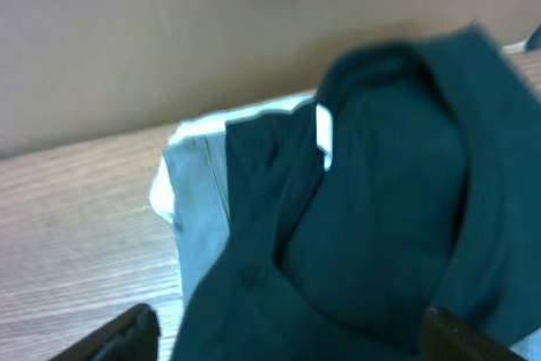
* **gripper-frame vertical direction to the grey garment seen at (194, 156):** Down
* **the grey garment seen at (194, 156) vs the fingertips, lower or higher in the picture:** Higher
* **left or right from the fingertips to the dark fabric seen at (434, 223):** Right
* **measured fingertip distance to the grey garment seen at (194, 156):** 20.5 centimetres
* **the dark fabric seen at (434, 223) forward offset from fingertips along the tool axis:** 11.7 centimetres
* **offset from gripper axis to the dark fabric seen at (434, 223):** Right: 8.3 centimetres and down: 3.7 centimetres
